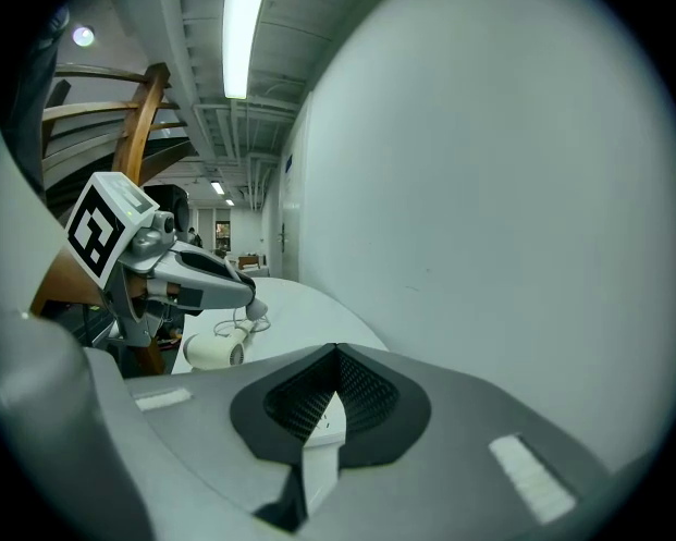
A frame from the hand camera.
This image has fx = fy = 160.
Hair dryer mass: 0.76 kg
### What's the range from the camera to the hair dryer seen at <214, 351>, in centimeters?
25.8

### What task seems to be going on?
A gripper with a marker cube seems to be handling a pale hair dryer and its cord on a white table.

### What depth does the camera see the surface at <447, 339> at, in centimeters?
27.1

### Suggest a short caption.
Two grippers and a hair dryer by a white wall

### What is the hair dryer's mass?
The hair dryer's mass is 0.76 kg.

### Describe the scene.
A fisheye view looks past a grey gripper towards a white table against a plain pale wall. Another grey gripper carrying a black-and-white marker cube is on the left, near a cream hair dryer with a cord. Behind it are curved wooden beams and a long room with ceiling lights and pipes.

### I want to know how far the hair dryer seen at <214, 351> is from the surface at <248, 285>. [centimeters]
21.7

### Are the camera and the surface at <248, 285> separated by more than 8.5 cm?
Yes

